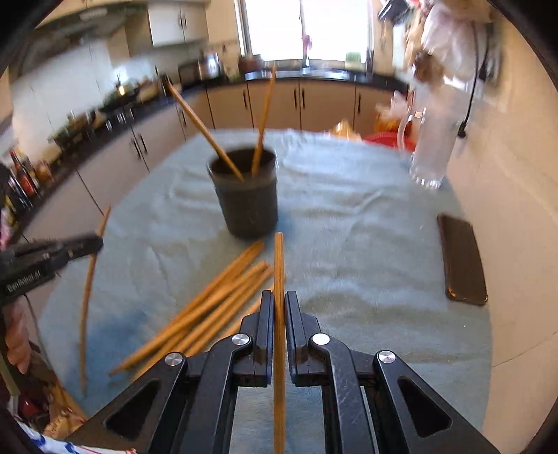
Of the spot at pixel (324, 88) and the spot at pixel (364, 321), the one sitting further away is the spot at pixel (324, 88).
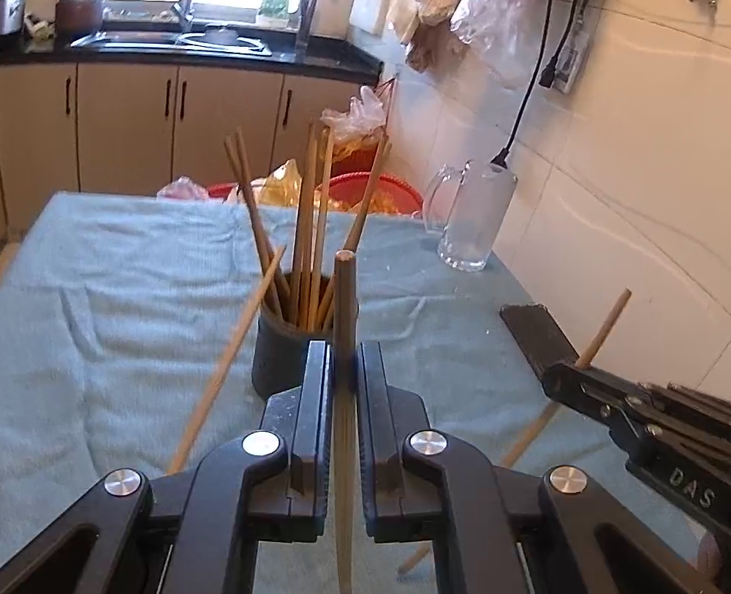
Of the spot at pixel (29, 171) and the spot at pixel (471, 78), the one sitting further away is the spot at pixel (29, 171).
